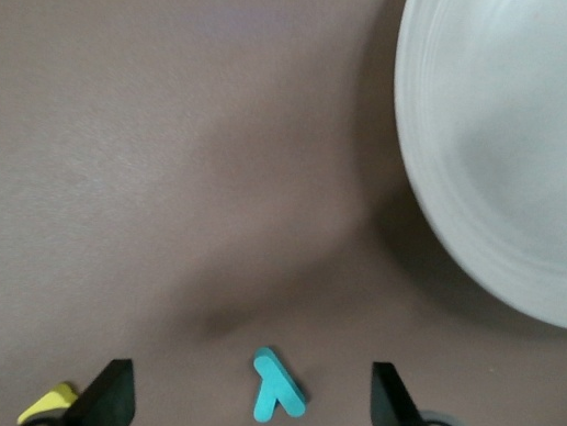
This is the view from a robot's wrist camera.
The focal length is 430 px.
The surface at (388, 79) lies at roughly 172 millimeters from the camera.
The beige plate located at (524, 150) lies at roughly 174 millimeters from the camera.
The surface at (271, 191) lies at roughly 179 millimeters from the camera.
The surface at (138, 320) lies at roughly 186 millimeters from the camera.
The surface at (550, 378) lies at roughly 198 millimeters from the camera.
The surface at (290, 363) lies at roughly 192 millimeters from the camera.
